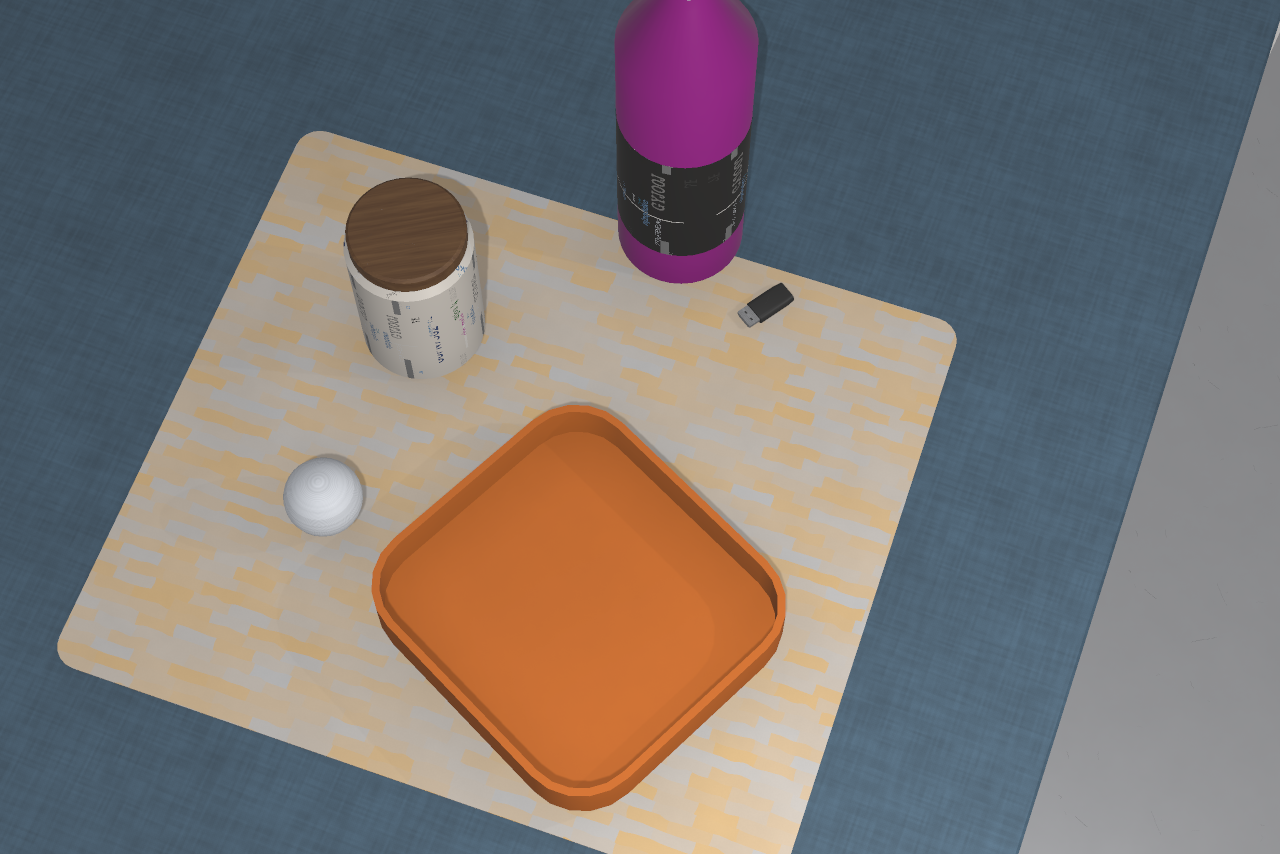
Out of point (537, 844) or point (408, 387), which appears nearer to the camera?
point (537, 844)

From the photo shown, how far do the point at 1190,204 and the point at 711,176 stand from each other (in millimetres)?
377

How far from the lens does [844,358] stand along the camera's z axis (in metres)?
1.53

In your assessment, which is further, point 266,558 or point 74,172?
point 74,172

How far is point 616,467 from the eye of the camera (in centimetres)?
149.7

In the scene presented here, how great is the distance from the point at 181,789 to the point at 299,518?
0.19 m

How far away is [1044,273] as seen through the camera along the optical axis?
1563 mm

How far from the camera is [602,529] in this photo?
147.8 centimetres

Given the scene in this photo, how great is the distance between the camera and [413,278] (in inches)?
55.21

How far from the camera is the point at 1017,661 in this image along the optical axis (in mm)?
1445

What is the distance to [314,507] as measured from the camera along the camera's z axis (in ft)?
4.72

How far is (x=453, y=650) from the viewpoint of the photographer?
4.736ft

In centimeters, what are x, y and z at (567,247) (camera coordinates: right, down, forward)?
(-5.1, -12.6, 157.0)

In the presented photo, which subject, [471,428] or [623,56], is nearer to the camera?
[623,56]

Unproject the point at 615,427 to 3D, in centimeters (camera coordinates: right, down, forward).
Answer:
(-1.6, 0.0, 147.6)

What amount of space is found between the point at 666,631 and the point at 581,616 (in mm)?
56

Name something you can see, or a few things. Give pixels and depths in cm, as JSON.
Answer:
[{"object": "ball", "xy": [322, 497], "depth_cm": 143.8}, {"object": "tray", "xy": [579, 606], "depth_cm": 145.6}]

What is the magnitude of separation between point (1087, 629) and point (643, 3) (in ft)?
1.63
